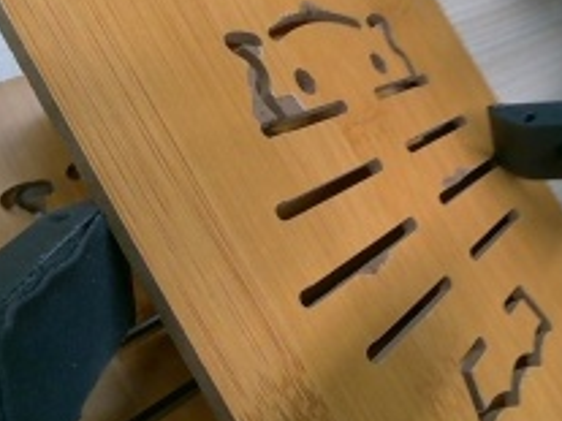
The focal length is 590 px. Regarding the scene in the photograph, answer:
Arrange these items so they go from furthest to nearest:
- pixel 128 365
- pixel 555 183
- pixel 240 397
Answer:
1. pixel 555 183
2. pixel 128 365
3. pixel 240 397

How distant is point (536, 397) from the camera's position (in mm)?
135

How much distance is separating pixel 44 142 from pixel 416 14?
10.8cm

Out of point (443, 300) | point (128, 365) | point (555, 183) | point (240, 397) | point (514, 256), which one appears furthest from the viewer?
point (555, 183)

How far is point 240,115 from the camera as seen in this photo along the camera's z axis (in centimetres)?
10.3

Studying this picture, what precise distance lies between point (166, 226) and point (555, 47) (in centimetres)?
18.4

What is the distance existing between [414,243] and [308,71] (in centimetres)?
4.5

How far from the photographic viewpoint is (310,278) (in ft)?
0.346

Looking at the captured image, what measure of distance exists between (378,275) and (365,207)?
0.58 inches

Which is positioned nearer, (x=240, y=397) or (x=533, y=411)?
(x=240, y=397)

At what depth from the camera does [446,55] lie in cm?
16.9

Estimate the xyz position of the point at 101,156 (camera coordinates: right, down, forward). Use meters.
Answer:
(-0.025, -0.008, 0.084)

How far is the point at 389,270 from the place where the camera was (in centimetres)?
12.2

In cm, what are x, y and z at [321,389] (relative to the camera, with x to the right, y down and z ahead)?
(0.7, 3.1, 10.2)

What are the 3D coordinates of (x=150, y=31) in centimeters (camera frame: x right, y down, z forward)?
(-2.1, -2.9, 9.6)

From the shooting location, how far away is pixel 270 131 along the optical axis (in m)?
0.119

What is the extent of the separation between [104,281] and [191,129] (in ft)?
0.090

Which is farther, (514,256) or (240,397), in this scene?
(514,256)

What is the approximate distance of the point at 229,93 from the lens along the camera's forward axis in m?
0.102

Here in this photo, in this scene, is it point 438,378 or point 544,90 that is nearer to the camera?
point 438,378

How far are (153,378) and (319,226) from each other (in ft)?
0.135

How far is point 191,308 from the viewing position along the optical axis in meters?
0.084

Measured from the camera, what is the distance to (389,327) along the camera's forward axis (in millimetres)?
117
